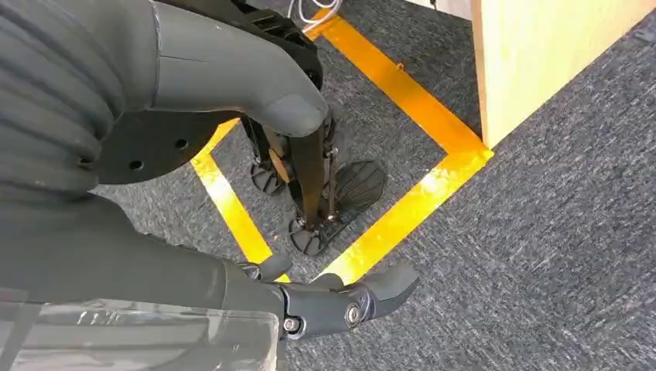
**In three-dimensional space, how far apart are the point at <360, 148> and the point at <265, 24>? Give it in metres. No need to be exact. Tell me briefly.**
About 0.44m.

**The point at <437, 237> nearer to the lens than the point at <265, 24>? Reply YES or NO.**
NO

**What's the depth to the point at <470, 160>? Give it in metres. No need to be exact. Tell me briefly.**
About 0.63m from the camera.

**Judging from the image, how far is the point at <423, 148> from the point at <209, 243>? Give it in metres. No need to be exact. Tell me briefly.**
approx 0.56m

